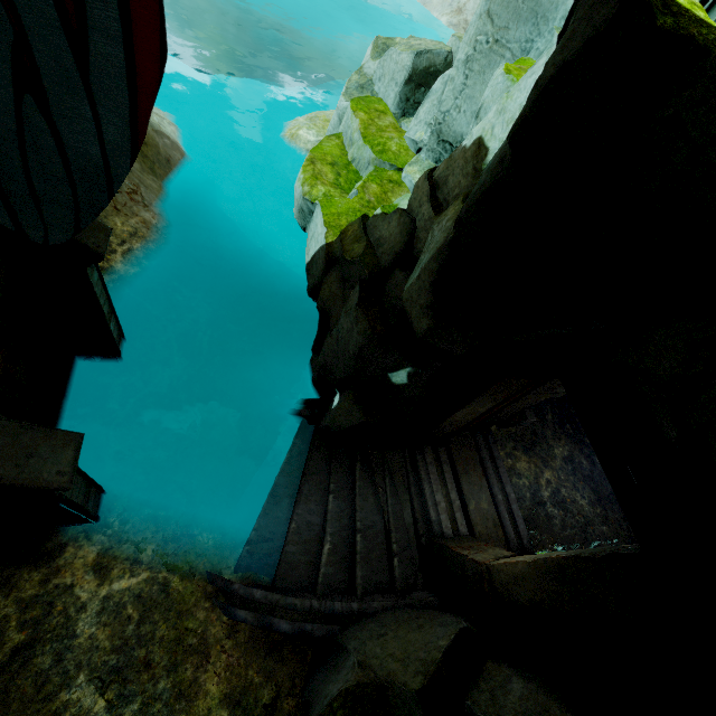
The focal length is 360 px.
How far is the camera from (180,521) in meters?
6.87

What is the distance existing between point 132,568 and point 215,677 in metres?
2.19

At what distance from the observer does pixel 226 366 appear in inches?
362

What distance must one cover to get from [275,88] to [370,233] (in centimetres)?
1482

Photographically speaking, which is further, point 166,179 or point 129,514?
point 166,179

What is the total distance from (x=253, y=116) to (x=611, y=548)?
1812 cm

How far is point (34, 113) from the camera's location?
180 centimetres

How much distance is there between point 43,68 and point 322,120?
16326 millimetres

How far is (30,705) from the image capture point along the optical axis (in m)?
4.66

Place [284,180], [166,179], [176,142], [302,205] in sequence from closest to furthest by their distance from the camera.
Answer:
[302,205], [166,179], [176,142], [284,180]

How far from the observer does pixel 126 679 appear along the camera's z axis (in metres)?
5.13

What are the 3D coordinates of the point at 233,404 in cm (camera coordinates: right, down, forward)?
(-305, 113, 874)

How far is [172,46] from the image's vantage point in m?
28.1

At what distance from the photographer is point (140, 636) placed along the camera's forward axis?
5504mm

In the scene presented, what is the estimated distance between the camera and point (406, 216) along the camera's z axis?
6480 millimetres

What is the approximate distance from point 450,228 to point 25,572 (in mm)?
8028

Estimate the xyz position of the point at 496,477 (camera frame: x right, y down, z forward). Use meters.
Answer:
(2.81, 2.42, 7.27)

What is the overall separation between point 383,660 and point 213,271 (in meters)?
9.78

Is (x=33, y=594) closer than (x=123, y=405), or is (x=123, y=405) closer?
(x=33, y=594)

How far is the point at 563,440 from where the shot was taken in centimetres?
847

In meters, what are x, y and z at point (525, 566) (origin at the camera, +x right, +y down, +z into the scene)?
(2.05, 2.56, 4.39)

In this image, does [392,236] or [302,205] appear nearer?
[392,236]

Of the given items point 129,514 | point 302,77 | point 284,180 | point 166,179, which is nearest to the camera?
point 129,514
